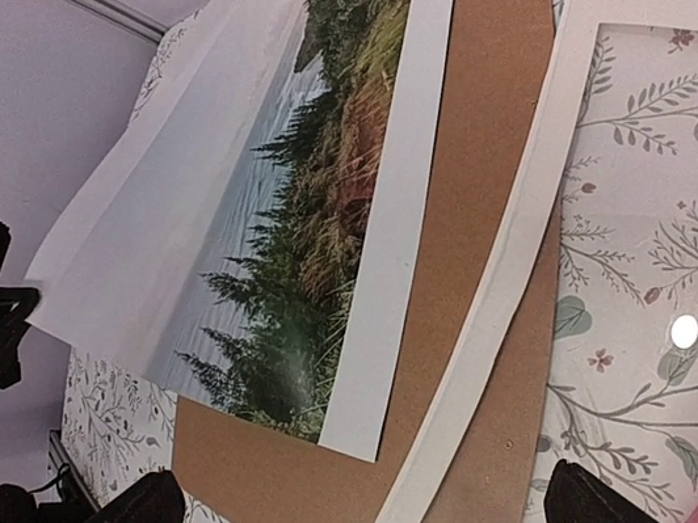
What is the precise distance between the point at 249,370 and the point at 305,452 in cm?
7.6

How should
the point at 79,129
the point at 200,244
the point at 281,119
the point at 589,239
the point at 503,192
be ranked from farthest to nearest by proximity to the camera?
the point at 79,129, the point at 281,119, the point at 200,244, the point at 503,192, the point at 589,239

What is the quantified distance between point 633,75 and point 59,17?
793mm

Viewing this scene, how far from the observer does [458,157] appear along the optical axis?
0.243 meters

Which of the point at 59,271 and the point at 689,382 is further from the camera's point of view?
the point at 59,271

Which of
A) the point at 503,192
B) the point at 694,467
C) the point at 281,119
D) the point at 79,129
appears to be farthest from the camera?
the point at 79,129

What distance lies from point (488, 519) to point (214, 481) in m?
0.225

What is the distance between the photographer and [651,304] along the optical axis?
6.55 inches

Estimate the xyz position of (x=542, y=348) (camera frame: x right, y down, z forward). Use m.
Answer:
(0.089, 0.039, 0.189)

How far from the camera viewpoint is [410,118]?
0.894 ft

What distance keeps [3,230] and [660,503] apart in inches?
20.17

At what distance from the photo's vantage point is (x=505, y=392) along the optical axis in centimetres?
19.5

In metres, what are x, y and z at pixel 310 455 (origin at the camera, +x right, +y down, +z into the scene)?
(-0.025, 0.122, 0.262)

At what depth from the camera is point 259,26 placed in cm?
42.8

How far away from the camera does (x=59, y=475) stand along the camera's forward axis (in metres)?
0.534

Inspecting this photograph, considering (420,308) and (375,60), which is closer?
(420,308)

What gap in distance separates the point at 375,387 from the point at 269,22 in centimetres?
37.6

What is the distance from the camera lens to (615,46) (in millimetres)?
196

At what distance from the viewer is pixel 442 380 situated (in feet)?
0.714

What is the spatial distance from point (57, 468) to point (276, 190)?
636 mm

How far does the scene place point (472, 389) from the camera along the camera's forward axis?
0.205 meters

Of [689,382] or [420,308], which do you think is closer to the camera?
[689,382]

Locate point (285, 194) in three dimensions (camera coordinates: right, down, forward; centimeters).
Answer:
(-4.8, -5.0, 33.0)
